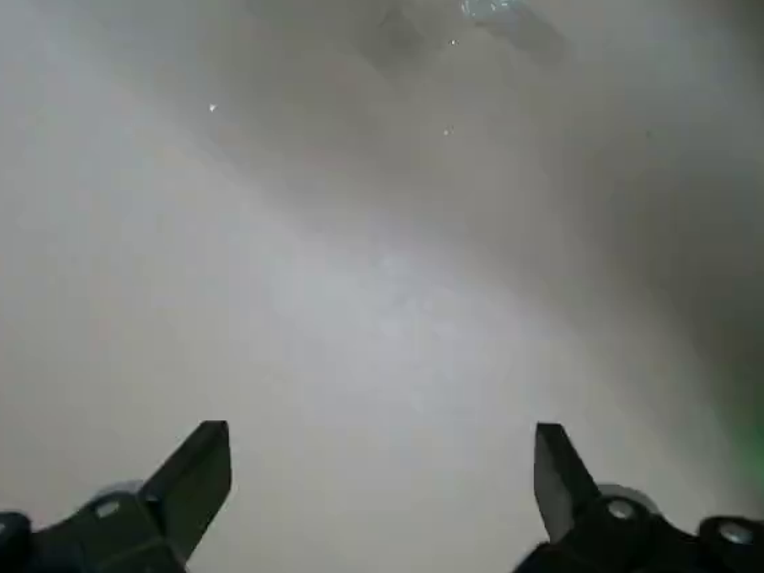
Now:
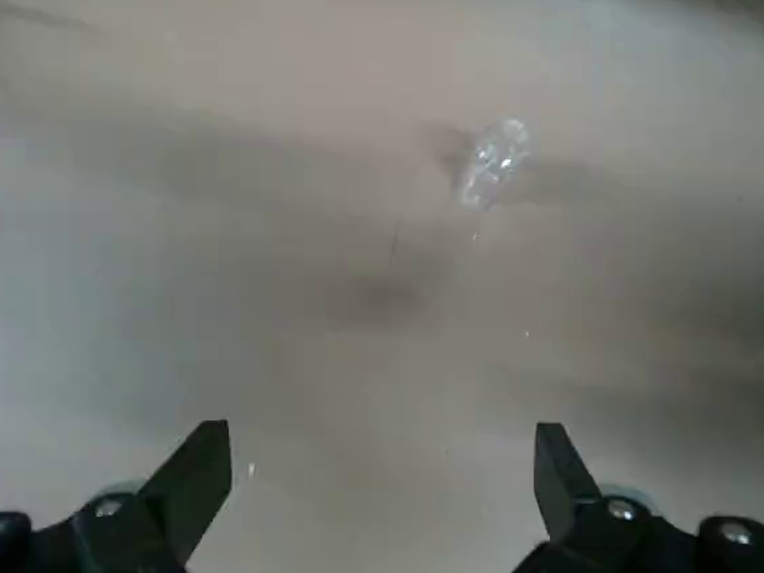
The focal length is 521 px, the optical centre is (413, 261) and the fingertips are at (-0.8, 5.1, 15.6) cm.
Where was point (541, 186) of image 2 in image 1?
[521, 32]
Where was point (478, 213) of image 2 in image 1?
[469, 25]
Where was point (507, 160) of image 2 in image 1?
out of view
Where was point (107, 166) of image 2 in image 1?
out of view
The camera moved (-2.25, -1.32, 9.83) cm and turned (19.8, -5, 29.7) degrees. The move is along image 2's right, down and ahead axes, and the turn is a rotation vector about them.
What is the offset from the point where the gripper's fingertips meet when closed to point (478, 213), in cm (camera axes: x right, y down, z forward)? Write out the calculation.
In image 1: (469, 25)
Lens distortion: small
With the camera's turn undone = (469, 25) rotated by (-19.8, 5, -29.7) degrees = (436, 204)
Parallax in x = 436 - 478 = -42 px
Pixels from centre = 436 - 413 = 23 px
Depth = (focal length * move right - pixels from centre * move ahead) / parallax = (521 * (-2.25) - 23 * 9.83) / (-42) = (-1172.25 - 226.09) / (-42) = -1398.34 / (-42) = 33.3 cm
Right of the camera = (x - centre x) * depth / focal length = (478 - 413) * 33.3 / 521 = 4.2 cm
Down from the camera = (y - centre y) * depth / focal length = (213 - 261) * 33.3 / 521 = -3.1 cm
Offset = (right, down, depth) - fingertips = (4.2, -3.1, 33.3) - (-0.8, 5.1, 15.6) = (5.0, -8.2, 17.7) cm
If I closed now, would that point be between the fingertips? no
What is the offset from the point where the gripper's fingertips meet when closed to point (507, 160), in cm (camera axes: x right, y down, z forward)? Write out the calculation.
In image 1: out of view, so can't triangulate
Depth by eye ~ 31.1 cm
Right of the camera = (x - centre x) * depth / focal length = (507 - 413) * 31.1 / 521 = 5.6 cm
Down from the camera = (y - centre y) * depth / focal length = (160 - 261) * 31.1 / 521 = -6.0 cm
Offset = (right, down, depth) - fingertips = (5.6, -6.0, 31.1) - (-0.8, 5.1, 15.6) = (6.4, -11.1, 15.5) cm
If I closed now, would that point be between the fingertips? no
